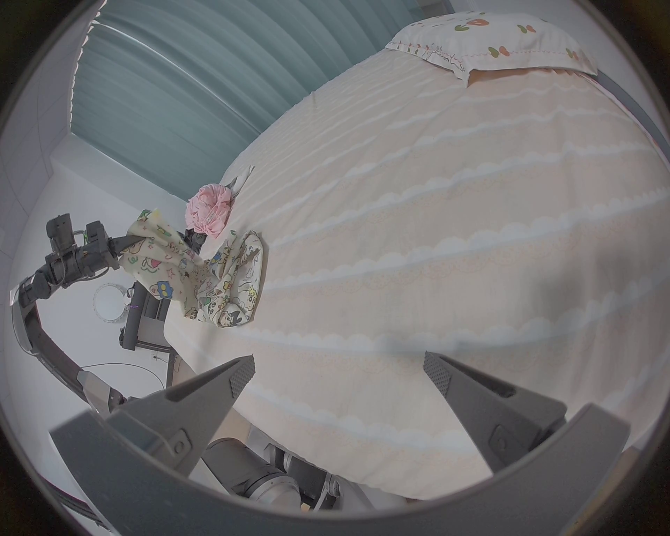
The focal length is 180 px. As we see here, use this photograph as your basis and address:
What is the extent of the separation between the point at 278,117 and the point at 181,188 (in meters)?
1.69

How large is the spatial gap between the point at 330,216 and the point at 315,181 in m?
0.11

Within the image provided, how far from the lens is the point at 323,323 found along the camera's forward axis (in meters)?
0.19

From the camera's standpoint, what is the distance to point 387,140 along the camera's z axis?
9.32 inches

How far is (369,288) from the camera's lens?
0.570 ft

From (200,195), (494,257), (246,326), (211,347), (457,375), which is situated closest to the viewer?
(457,375)

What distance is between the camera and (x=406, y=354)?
0.13 metres

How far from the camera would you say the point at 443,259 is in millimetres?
140

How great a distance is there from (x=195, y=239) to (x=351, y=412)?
915mm

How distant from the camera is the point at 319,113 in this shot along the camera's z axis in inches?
19.24

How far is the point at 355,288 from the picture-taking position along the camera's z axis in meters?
0.18

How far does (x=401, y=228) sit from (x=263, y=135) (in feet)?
4.29

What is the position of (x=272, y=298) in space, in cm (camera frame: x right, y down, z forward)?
(-9.1, 4.4, 25.9)

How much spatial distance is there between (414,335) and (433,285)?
0.142 feet

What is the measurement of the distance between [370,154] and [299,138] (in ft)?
1.19

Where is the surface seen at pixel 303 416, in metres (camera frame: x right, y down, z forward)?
(-0.033, 0.159, 0.160)

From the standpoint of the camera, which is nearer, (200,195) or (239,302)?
(239,302)

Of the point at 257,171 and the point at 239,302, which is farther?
the point at 257,171

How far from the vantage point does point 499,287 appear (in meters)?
0.11

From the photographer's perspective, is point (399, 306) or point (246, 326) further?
point (246, 326)

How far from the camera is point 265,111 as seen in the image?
1140mm

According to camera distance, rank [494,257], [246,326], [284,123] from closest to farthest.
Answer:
[494,257] < [246,326] < [284,123]

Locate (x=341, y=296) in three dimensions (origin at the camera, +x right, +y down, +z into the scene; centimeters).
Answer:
(0.8, 2.9, 18.9)
